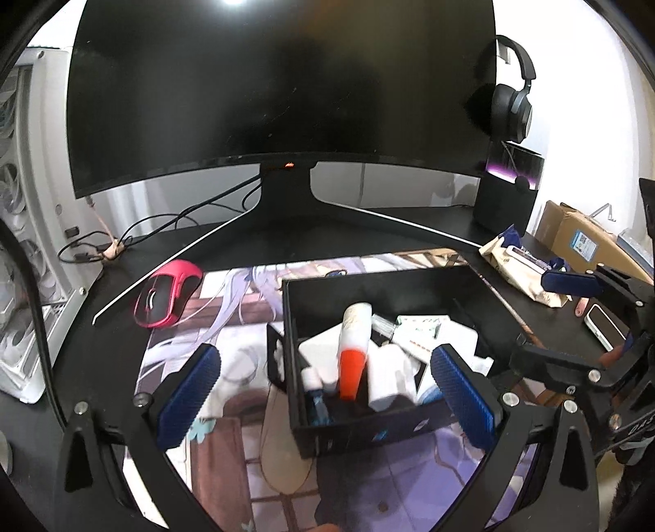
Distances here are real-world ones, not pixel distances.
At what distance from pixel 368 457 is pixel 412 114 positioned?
1.168ft

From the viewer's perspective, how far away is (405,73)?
0.729 feet

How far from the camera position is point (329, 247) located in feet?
1.23

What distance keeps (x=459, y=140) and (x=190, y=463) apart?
0.47 m

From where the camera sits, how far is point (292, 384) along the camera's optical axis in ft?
0.40

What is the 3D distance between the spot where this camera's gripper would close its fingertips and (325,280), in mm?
70

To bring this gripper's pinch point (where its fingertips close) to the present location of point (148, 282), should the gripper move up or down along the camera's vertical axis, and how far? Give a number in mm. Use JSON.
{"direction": "up", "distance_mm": 22}

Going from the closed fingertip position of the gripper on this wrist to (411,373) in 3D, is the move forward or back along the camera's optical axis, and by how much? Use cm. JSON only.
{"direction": "forward", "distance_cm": 3.7}

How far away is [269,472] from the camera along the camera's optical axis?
13.0cm

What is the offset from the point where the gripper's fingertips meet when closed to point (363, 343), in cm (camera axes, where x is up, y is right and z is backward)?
(-1.8, 2.8, -5.1)

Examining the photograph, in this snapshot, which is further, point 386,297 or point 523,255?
point 523,255

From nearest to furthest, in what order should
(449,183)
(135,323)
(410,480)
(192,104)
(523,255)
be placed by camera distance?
1. (410,480)
2. (192,104)
3. (135,323)
4. (523,255)
5. (449,183)

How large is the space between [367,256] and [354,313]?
0.17 meters

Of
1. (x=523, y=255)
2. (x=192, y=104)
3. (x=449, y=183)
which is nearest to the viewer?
(x=192, y=104)

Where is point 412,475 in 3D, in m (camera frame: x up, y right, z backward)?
(-0.143, 0.061, -0.126)

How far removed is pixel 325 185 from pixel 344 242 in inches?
6.01

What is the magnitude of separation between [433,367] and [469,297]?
14.2 cm

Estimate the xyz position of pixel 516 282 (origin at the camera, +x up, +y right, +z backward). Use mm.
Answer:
(-15, 283, -295)

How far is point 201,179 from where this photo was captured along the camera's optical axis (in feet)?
1.40

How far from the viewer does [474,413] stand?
0.212 feet

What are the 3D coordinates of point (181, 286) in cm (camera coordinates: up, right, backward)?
(-1.6, -16.4, -25.1)

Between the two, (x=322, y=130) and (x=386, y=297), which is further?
(x=322, y=130)

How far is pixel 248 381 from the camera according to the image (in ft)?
0.63

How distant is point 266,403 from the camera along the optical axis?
17.6cm

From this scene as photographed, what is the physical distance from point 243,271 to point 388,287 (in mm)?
197

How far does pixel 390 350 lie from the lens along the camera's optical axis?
0.17m

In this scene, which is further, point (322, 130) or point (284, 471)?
point (322, 130)
